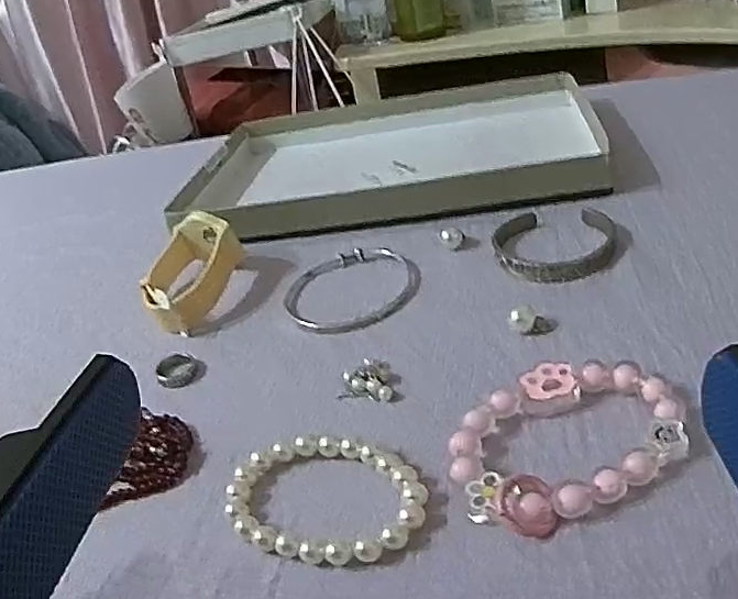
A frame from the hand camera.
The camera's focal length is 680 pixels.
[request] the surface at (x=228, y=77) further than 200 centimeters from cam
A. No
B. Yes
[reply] A
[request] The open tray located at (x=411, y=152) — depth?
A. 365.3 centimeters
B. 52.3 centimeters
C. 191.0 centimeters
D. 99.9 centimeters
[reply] B
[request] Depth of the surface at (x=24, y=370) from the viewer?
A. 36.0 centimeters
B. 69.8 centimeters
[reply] A
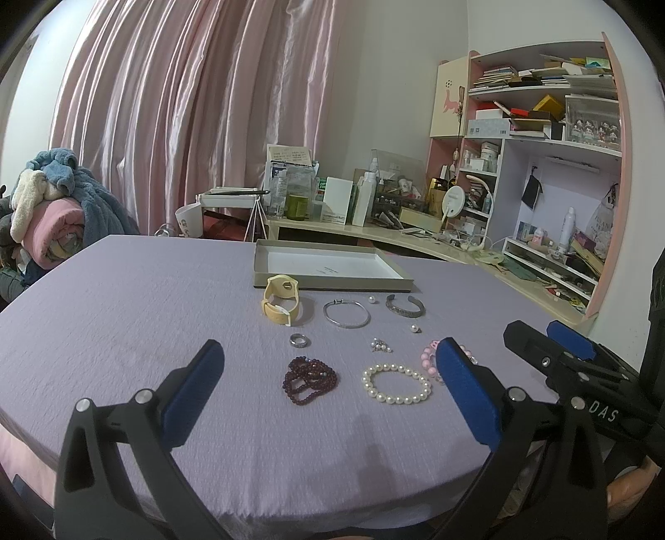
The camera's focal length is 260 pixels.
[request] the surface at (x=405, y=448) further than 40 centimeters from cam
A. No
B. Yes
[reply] A
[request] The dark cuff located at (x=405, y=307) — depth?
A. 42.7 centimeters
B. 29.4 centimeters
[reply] A
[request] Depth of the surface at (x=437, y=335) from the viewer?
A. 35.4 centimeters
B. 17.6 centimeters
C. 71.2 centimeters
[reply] A
